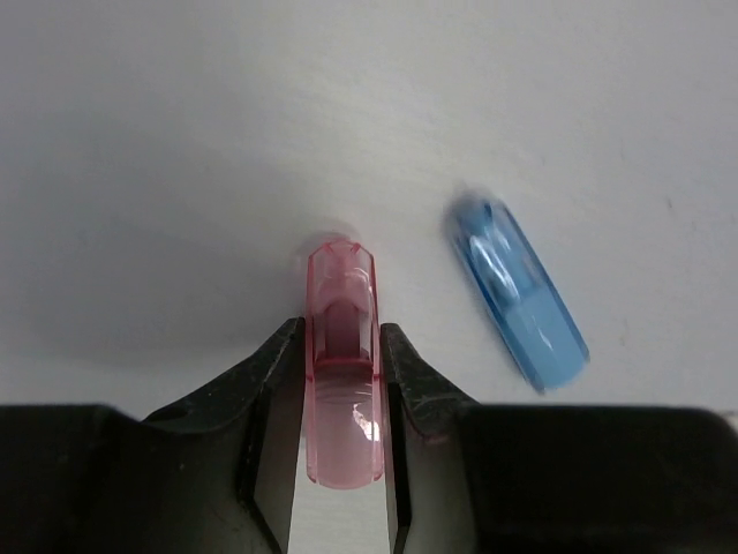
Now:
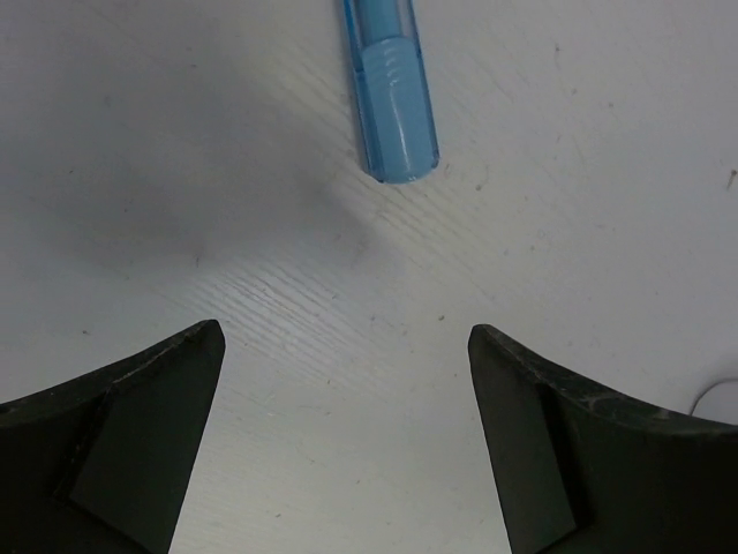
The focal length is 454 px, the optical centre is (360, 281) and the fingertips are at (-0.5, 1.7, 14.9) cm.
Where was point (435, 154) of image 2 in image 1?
[584, 351]
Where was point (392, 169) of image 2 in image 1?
[546, 372]
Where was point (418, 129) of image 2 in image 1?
[565, 342]
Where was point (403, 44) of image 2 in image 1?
[537, 291]
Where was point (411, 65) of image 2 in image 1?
[547, 301]
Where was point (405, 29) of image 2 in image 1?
[538, 280]
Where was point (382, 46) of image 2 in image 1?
[520, 302]
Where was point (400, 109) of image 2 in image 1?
[544, 331]
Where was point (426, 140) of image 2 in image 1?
[573, 345]
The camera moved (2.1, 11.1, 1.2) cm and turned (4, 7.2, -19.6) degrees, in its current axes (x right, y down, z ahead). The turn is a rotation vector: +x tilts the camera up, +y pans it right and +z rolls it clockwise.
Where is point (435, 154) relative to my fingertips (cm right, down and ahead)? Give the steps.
Same point in image 1: (584, 351)
Lens distortion: small
With the camera's turn undone = (584, 351) rotated by (-4, -7.2, 19.6) degrees = (481, 439)
Parallax in y = 439 - 154 = 285 px
Pixels from centre = 439 - 281 = 158 px
Depth = (focal length * move down - pixels from centre * move ahead) / parallax = (454 * 11.1 - 158 * 1.2) / 285 = (5039.4 - 189.6) / 285 = 4849.8 / 285 = 17.0 cm
Right of the camera = (x - centre x) * depth / focal length = (435 - 360) * 17.0 / 454 = 2.8 cm
Down from the camera = (y - centre y) * depth / focal length = (154 - 281) * 17.0 / 454 = -4.8 cm
From the fingertips = (right, down, depth) - fingertips = (2.8, -4.8, 17.0) - (-0.5, 1.7, 14.9) = (3.3, -6.5, 2.1) cm
Is that point where the fingertips would close? no
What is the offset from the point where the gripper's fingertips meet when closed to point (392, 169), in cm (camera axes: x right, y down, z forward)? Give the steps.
Same point in image 1: (546, 372)
Lens distortion: small
With the camera's turn undone = (546, 372) rotated by (-4, -7.2, 19.6) degrees = (441, 448)
Parallax in y = 448 - 169 = 279 px
Pixels from centre = 448 - 281 = 167 px
Depth = (focal length * move down - pixels from centre * move ahead) / parallax = (454 * 11.1 - 167 * 1.2) / 279 = (5039.4 - 200.4) / 279 = 4839 / 279 = 17.3 cm
Right of the camera = (x - centre x) * depth / focal length = (392 - 360) * 17.3 / 454 = 1.2 cm
Down from the camera = (y - centre y) * depth / focal length = (169 - 281) * 17.3 / 454 = -4.3 cm
From the fingertips = (right, down, depth) - fingertips = (1.2, -4.3, 17.3) - (-0.5, 1.7, 14.9) = (1.7, -6.0, 2.4) cm
Is that point where the fingertips would close? no
